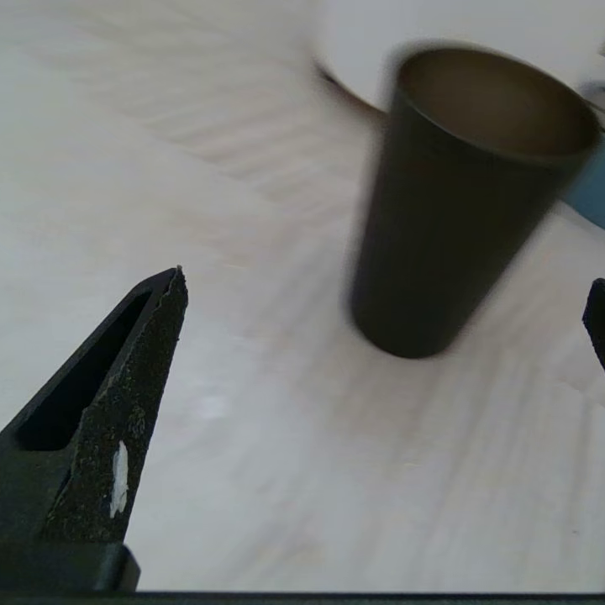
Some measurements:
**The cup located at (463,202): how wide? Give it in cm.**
About 6.5 centimeters.

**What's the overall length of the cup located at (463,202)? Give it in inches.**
About 5.1 inches.

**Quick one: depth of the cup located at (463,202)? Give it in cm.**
About 19.0 centimeters.

